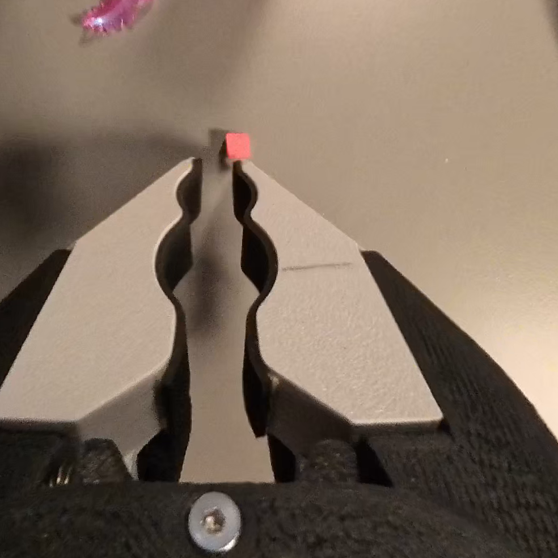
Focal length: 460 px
> what is distance of point (149, 335) to the camera
I need it in inches.
Roughly 3.0 inches.
> what is distance of point (283, 372) to the camera
I need it in inches.
Roughly 2.9 inches.
> what is distance of point (476, 199) to the camera
I need it in inches.
Roughly 6.6 inches.
> what is distance of point (10, 94) to the camera
I need it in inches.
Roughly 5.5 inches.
> what is distance of point (254, 67) to the camera
I need it in inches.
Roughly 6.0 inches.
> what is distance of point (347, 87) to the camera
I need it in inches.
Roughly 6.2 inches.
